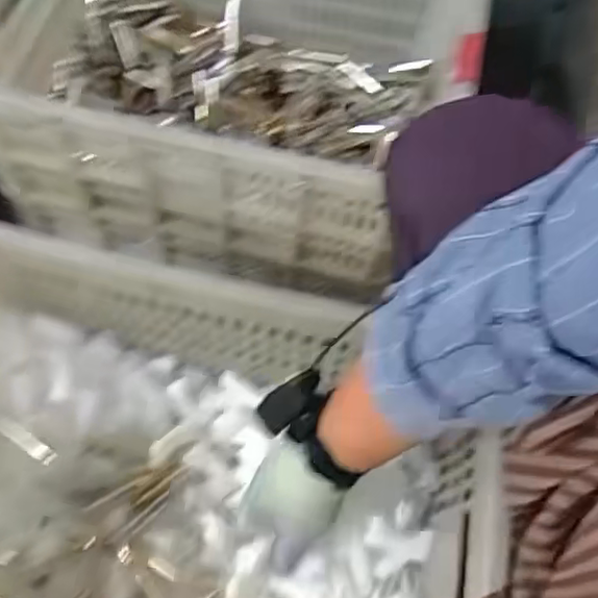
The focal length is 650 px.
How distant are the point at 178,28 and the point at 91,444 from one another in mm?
539

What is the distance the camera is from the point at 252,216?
695mm

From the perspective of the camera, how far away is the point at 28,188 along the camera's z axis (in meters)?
0.742

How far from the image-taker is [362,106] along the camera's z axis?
2.792ft

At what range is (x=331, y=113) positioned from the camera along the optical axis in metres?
0.850

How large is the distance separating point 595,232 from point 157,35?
69.9 centimetres

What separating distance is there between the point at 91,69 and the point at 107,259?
0.386 meters

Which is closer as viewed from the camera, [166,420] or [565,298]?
[565,298]

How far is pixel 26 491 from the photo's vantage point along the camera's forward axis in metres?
0.630

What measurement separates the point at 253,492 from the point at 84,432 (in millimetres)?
196

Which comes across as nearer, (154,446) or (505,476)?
(505,476)

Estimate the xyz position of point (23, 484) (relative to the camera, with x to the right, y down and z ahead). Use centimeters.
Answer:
(-26.9, 18.1, 63.1)

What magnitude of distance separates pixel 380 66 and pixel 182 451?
21.80 inches

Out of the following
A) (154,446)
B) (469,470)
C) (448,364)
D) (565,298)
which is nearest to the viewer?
(565,298)

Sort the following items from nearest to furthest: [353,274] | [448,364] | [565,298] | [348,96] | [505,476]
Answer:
[565,298] < [448,364] < [505,476] < [353,274] < [348,96]

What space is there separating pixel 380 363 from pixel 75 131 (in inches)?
15.35

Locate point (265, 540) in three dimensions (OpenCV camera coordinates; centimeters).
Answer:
(-3.2, 22.1, 61.1)

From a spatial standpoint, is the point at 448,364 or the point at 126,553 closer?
the point at 448,364

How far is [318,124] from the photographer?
0.842 metres

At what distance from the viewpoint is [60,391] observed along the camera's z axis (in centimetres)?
66.6

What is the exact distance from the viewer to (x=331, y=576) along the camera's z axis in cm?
60.2

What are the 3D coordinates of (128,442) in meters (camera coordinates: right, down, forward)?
(-0.180, 0.151, 0.688)

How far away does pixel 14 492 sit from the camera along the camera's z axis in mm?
625
